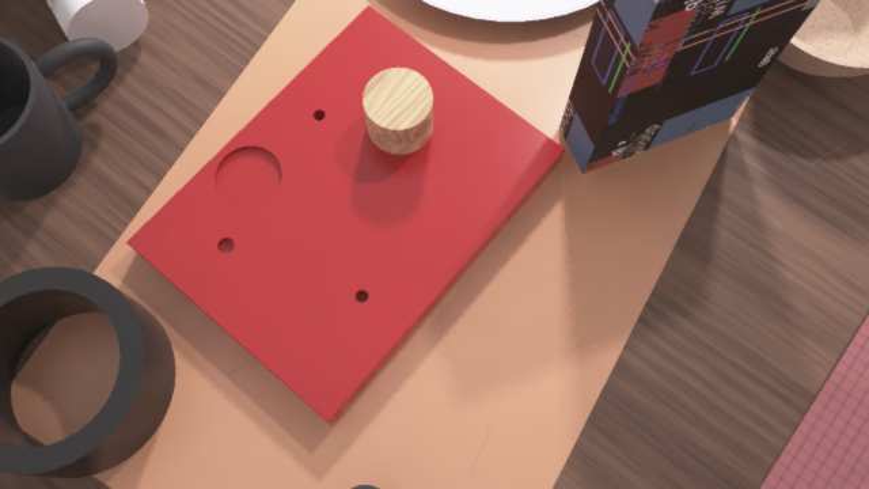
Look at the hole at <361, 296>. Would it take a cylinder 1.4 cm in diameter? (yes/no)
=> no
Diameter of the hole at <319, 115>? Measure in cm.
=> 0.7 cm
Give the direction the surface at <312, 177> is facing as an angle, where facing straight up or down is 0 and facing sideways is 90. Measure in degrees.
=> 0°
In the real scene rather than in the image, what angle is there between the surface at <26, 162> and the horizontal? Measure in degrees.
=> 87°
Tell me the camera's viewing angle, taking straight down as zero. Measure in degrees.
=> 19°
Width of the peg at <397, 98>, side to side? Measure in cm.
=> 3.8 cm
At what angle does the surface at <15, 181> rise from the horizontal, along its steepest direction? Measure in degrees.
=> 86°
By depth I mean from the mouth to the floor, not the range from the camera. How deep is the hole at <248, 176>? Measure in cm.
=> 0.4 cm
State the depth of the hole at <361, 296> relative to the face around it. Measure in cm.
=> 0.8 cm
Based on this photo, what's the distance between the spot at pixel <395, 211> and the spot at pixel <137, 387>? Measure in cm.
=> 15.9 cm
